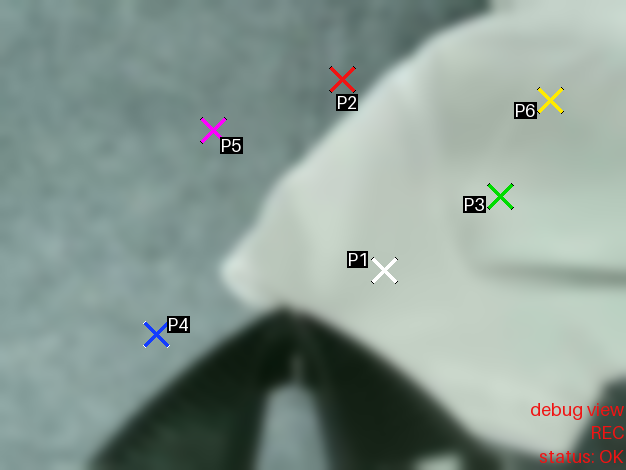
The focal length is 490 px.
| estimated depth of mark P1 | 0.175 metres. |
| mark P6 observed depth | 0.161 metres. |
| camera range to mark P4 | 0.216 metres. |
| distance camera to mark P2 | 0.183 metres. |
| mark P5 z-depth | 0.194 metres. |
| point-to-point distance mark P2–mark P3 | 0.071 metres. |
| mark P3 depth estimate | 0.170 metres. |
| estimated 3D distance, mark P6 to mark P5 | 0.122 metres. |
